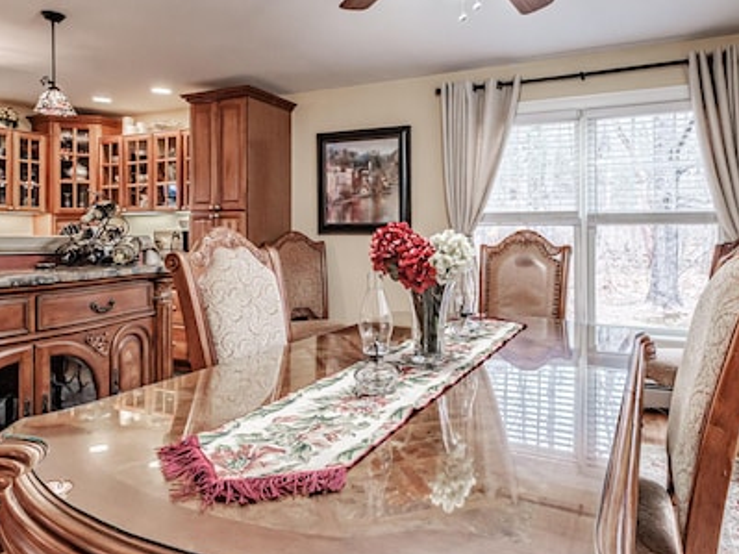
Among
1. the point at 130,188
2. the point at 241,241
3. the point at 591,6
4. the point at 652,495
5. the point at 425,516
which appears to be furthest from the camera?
the point at 130,188

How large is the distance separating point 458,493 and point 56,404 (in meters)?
1.98

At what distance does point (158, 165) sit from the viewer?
5.24 metres

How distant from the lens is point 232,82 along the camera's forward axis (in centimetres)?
429

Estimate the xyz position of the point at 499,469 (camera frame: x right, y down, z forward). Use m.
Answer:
(0.20, 0.30, 0.84)

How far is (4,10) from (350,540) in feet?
11.6

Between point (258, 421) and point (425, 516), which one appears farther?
point (258, 421)

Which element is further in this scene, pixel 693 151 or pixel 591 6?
pixel 693 151

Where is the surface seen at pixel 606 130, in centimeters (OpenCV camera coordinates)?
(164, -101, 359)

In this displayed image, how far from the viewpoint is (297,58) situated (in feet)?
12.0

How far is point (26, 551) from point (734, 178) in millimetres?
3640

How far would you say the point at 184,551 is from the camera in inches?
24.7

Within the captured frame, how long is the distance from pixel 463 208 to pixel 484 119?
25.6 inches

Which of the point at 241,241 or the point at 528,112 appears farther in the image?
the point at 528,112

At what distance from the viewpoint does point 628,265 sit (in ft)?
11.8

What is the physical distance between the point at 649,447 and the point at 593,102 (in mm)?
2212

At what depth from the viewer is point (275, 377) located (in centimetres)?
142

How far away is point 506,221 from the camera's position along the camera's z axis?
12.9 feet

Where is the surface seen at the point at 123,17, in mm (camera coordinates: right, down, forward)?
(-1383, -1470, 3050)

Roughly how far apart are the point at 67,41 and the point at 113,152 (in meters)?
2.10

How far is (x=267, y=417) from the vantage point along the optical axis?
1.07 m

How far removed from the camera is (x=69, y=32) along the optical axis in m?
3.31

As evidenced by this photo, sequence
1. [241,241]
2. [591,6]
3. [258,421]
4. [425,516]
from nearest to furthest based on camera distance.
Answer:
[425,516] < [258,421] < [241,241] < [591,6]
